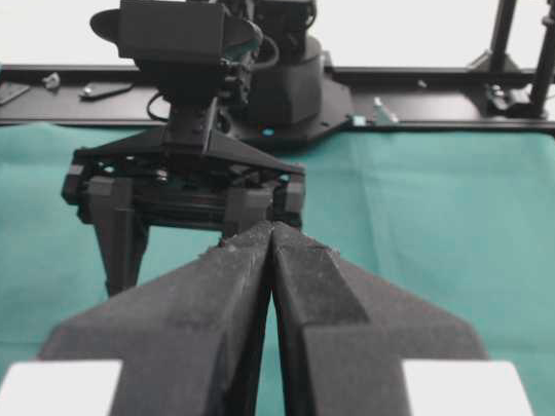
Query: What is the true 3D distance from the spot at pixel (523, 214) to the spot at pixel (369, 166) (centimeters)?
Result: 15.6 cm.
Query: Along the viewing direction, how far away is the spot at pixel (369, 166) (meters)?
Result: 0.675 m.
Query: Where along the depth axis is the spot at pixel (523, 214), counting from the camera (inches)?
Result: 24.2 in.
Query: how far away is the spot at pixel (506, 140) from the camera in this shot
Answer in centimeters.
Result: 71.8 cm.
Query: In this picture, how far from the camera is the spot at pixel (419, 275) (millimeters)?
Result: 541 mm.
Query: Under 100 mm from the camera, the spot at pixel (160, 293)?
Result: Yes.
